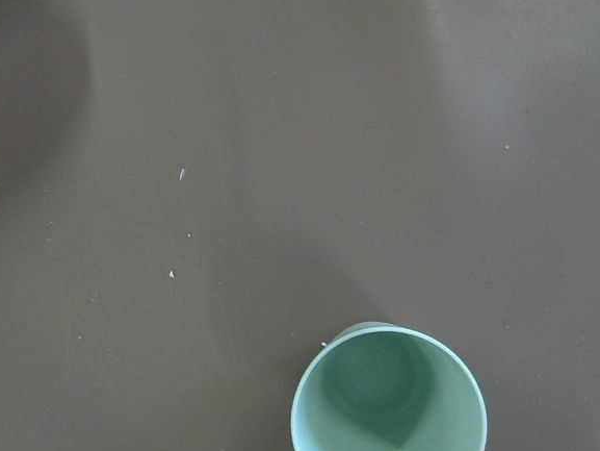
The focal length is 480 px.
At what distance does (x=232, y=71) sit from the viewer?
294mm

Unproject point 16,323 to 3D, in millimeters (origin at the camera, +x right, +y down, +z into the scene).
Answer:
(-172, 59, 292)

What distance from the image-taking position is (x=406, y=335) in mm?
271

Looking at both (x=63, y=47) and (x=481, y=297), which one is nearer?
(x=481, y=297)

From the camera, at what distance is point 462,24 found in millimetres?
286

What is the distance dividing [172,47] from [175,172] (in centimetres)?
7.7

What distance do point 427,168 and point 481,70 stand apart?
66 mm

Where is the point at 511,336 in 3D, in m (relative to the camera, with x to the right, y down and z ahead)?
(0.118, 0.062, 0.269)

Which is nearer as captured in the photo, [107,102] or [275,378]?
[275,378]

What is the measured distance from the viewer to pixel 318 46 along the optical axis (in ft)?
0.957

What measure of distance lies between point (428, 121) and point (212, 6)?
0.149 m

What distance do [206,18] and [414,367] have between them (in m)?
0.241

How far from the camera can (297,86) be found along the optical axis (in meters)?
0.290

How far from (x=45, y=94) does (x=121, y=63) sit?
5.2cm

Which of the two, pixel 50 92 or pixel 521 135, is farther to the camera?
pixel 50 92

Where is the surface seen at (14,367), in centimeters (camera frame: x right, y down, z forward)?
(-17.2, 8.5, 29.0)

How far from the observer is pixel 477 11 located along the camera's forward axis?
0.939 ft

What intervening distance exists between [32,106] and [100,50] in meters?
0.055

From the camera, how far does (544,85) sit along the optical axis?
0.917ft

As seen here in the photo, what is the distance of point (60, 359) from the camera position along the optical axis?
28.8cm

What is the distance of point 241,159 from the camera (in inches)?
11.39
